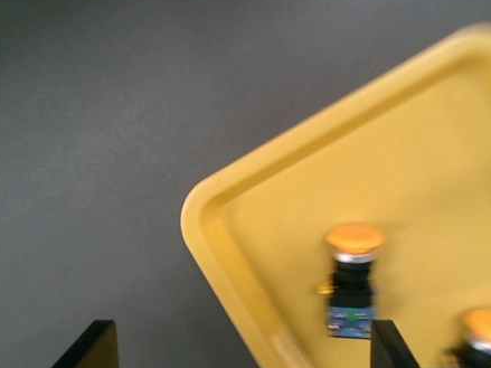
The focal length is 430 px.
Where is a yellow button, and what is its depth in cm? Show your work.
Pixel: (348, 237)
Edge pixels: (327, 239), (384, 239)
Size in the image = 384 - 327 = 57 px
Actual size ≈ 4.1 cm
Depth = focal length * actual size / size in the image = 430 * 4.1 / 57 = 30.9 cm
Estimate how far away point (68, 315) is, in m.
0.376
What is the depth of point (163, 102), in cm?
33.8
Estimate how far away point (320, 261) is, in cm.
34.2
